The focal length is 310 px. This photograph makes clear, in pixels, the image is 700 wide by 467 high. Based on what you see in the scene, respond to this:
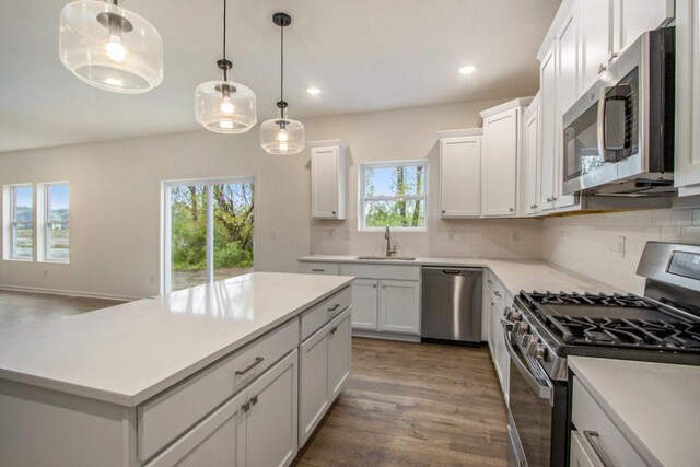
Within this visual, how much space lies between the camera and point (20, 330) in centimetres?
112

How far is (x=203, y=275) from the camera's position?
201 inches

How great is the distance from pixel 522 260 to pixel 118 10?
378cm

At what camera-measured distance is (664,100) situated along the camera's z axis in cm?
93

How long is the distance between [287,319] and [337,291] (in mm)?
676

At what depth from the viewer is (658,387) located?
0.77 m

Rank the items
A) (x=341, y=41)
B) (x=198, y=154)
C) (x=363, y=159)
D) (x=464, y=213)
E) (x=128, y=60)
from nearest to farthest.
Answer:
(x=128, y=60) → (x=341, y=41) → (x=464, y=213) → (x=363, y=159) → (x=198, y=154)

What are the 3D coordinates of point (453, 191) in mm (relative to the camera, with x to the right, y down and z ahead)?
(1184, -476, 3545)

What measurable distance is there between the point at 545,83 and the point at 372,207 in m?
2.41

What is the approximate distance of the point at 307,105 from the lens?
3.95m

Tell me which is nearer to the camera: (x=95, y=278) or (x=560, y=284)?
(x=560, y=284)

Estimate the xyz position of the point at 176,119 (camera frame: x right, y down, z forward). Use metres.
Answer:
(-2.53, -1.66, 4.52)

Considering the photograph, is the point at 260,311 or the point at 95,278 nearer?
the point at 260,311

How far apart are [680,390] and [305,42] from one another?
2.96 m

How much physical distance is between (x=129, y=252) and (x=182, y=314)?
16.9ft

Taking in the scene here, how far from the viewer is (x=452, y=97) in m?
3.67

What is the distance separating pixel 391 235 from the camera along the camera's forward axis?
13.5ft

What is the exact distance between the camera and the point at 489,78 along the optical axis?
319 cm

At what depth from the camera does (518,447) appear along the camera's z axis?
4.44ft

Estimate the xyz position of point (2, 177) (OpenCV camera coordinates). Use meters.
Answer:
(-7.20, -1.16, 6.42)

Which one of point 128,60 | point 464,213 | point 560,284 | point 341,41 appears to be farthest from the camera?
point 464,213

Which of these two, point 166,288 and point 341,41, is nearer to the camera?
point 341,41

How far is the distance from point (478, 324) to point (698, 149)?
8.81 feet
